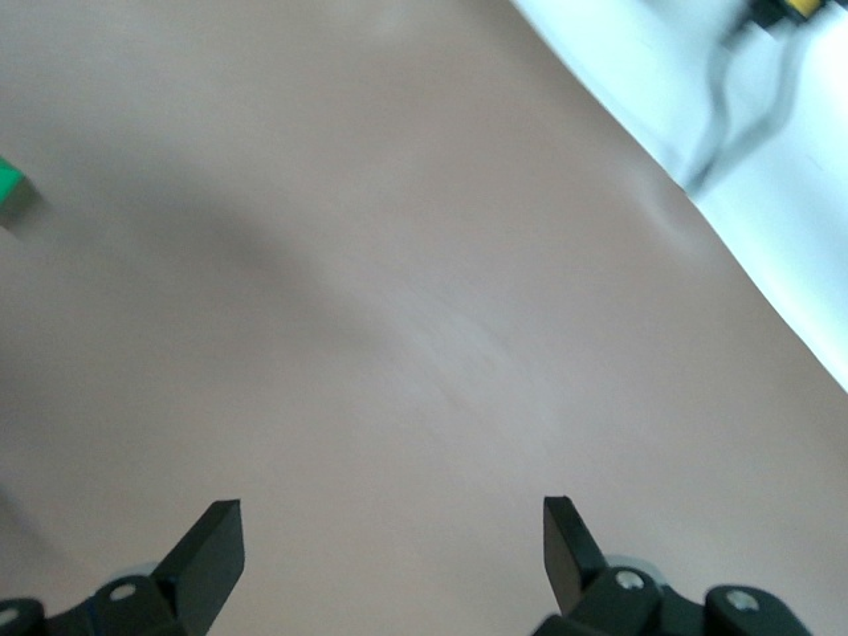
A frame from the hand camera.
1. Does the green cube at pixel (11, 186) appear on the left or right relative to the tool tip?
Left.
2. gripper pushed 420 millimeters where it points... still short of the green cube at pixel (11, 186)? Yes or no?
No.
